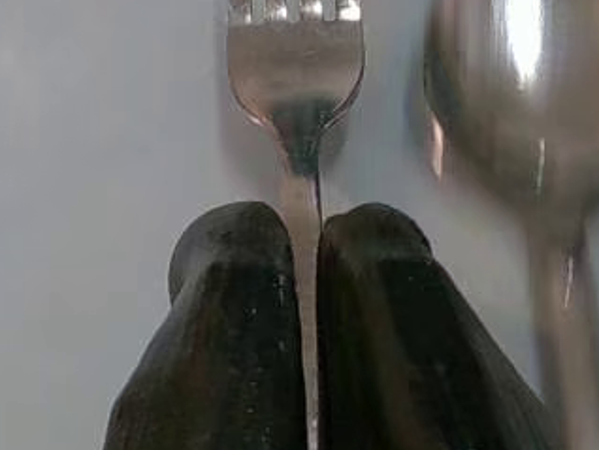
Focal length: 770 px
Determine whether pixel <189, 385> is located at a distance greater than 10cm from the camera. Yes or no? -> No
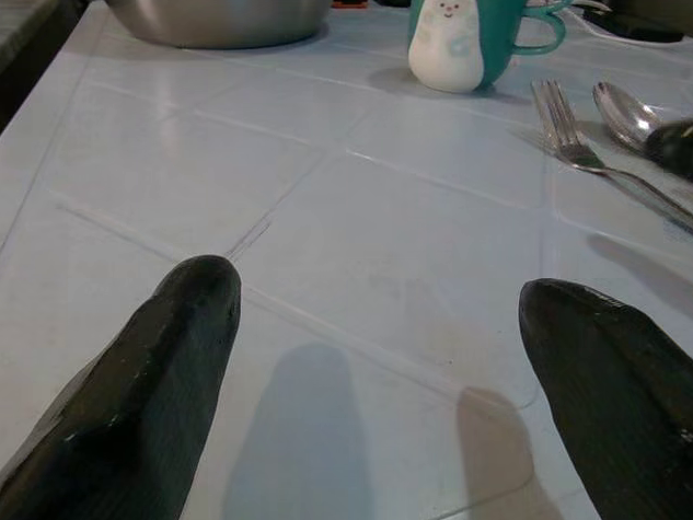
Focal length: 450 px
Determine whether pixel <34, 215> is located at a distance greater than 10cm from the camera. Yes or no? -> Yes
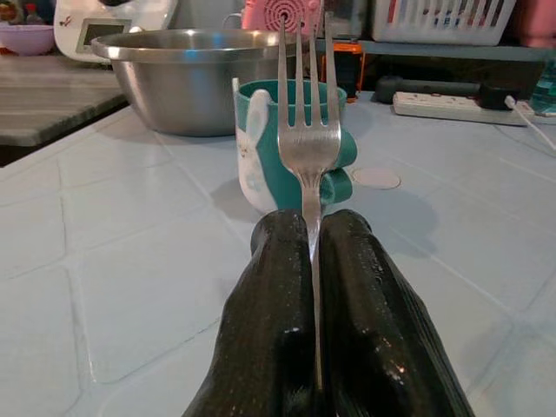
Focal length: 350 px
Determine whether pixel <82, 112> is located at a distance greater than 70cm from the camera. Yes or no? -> No
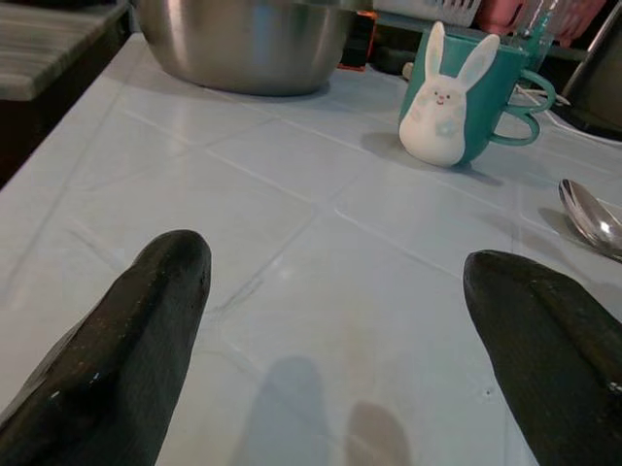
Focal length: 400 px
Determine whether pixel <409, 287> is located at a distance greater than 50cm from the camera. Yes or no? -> No
